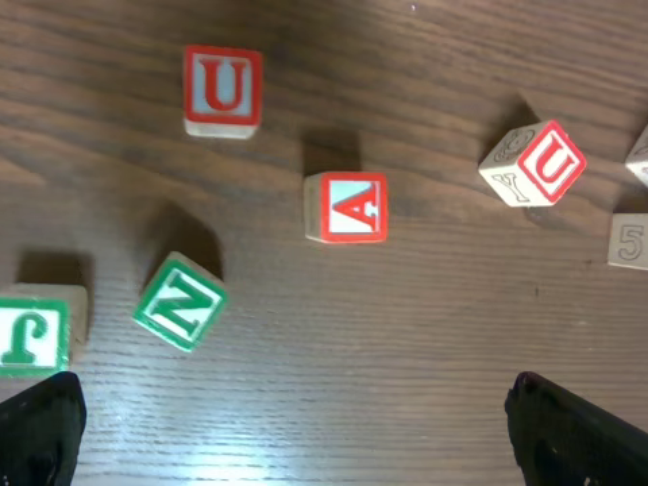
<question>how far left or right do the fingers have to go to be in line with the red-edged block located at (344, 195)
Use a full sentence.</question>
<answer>The off-center distance of the red-edged block located at (344, 195) from the gripper centerline is 2.3 centimetres to the right.</answer>
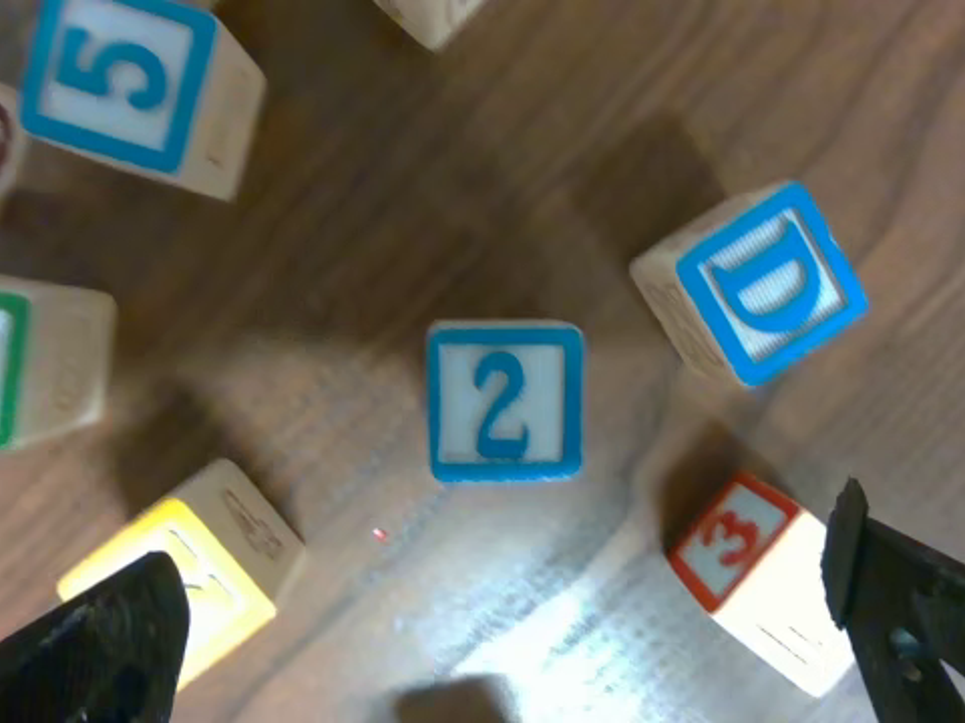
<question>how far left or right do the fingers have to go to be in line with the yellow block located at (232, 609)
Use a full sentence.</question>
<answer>The off-center distance of the yellow block located at (232, 609) from the gripper centerline is 5.1 centimetres to the left.</answer>
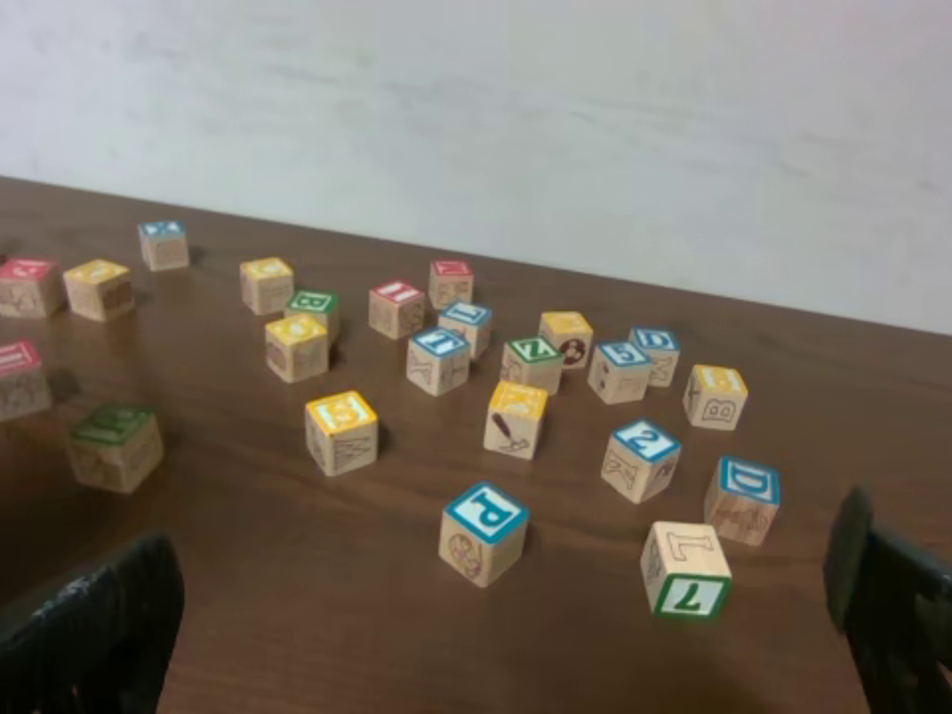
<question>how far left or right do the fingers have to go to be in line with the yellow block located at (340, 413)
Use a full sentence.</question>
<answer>The off-center distance of the yellow block located at (340, 413) from the gripper centerline is 8.7 centimetres to the left.</answer>
